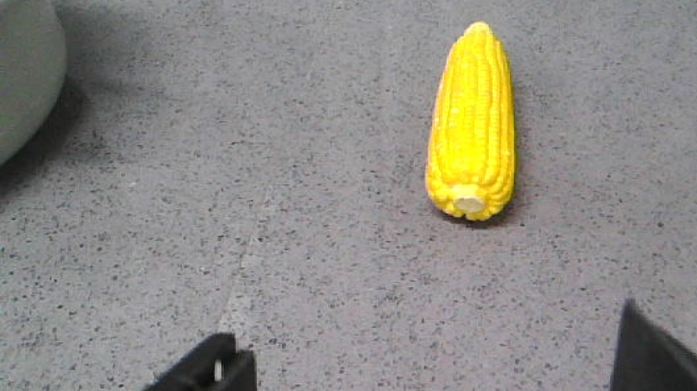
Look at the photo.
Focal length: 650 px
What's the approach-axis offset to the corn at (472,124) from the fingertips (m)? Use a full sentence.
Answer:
Projected onto the approach axis, the distance from the fingertips to the corn at (472,124) comes to 0.269 meters.
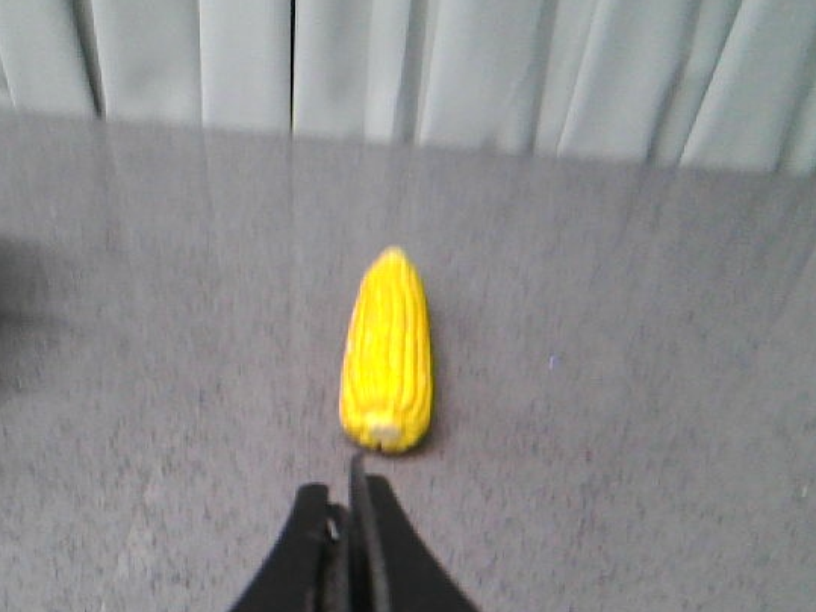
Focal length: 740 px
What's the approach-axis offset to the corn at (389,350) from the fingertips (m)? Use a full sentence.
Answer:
Projected onto the approach axis, the distance from the fingertips to the corn at (389,350) comes to 0.291 meters.
